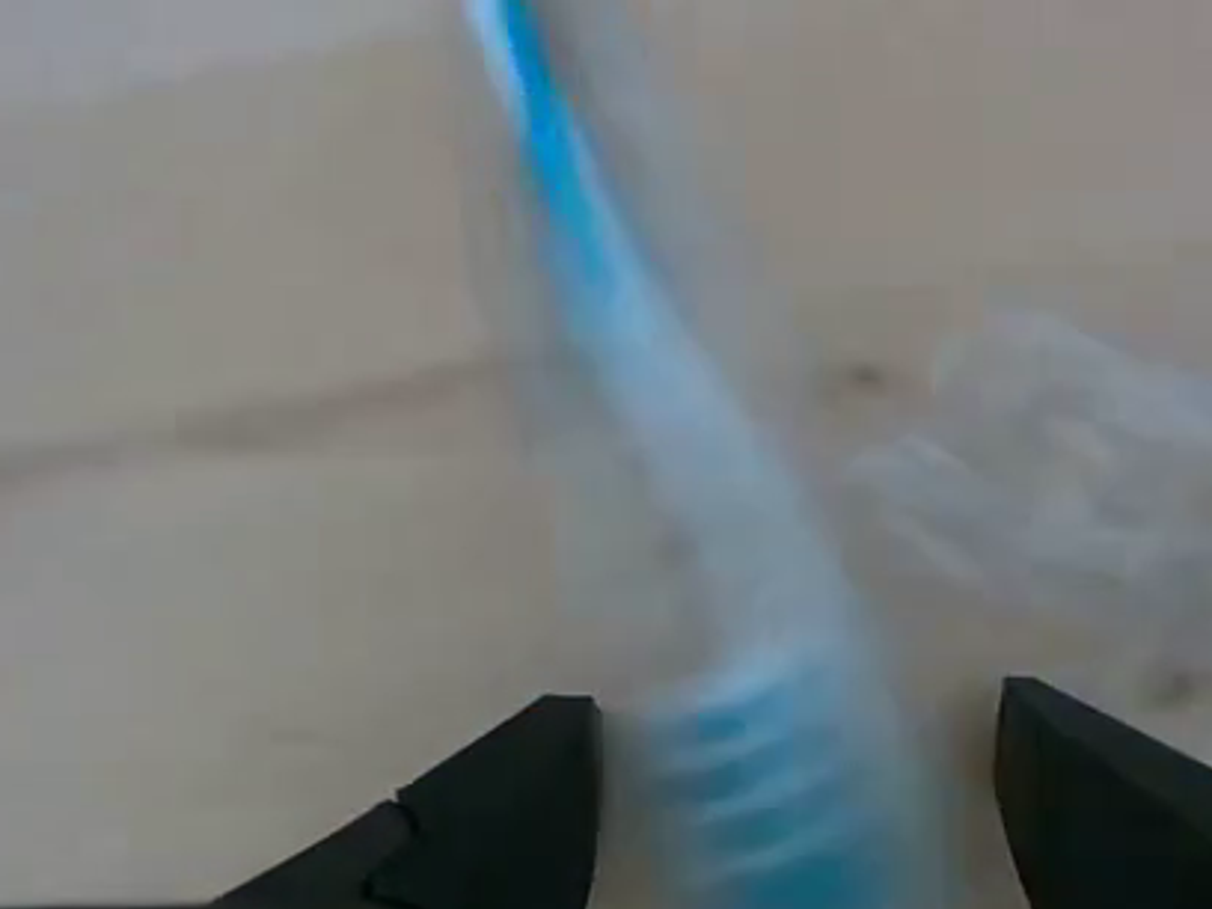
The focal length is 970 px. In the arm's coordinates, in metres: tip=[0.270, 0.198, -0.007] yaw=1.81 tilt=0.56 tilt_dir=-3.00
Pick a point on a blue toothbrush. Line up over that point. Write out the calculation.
Blue toothbrush: at (782, 809)
Where the gripper would land: (794, 714)
Error right in the image ≈ -0.002 m
Error up in the image ≈ -0.011 m
Image right, in the arm's axes = (cos(yaw), sin(yaw)) = (cos(1.81), sin(1.81)) = (-0.237, 0.972)
Image up, in the arm's axes = (-sin(yaw), cos(yaw)) = (-0.972, -0.237)
Move = error right × image right + error up × image up = -0.002 × (-0.237, 0.972) + (-0.011) × (-0.972, -0.237) = (0.011, 0.001) m
Target = tip + move = (0.270, 0.198) + (0.011, 0.001) = (0.281, 0.199) m
Length of the move = √(0.011² + 0.001²) = 0.011 m
Lined up before moving (within 0.02 m)? 0.011 < 0.02, so yes
